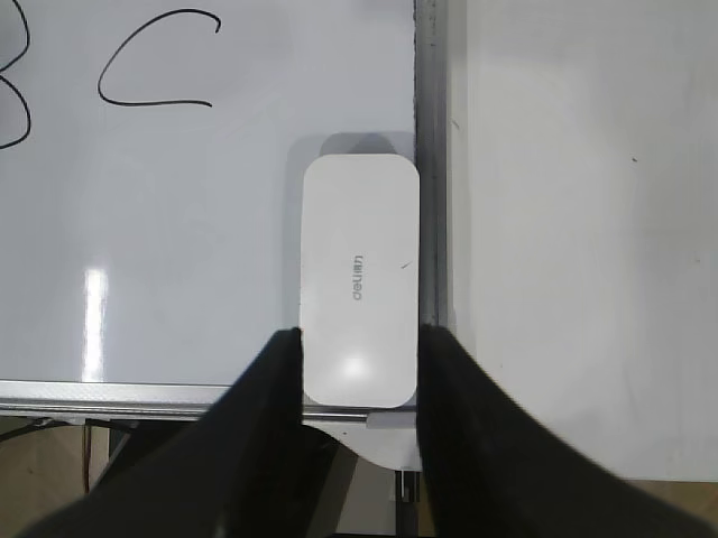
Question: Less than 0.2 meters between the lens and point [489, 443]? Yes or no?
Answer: yes

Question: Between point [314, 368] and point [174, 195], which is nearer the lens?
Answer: point [314, 368]

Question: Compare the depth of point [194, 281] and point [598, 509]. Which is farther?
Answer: point [194, 281]

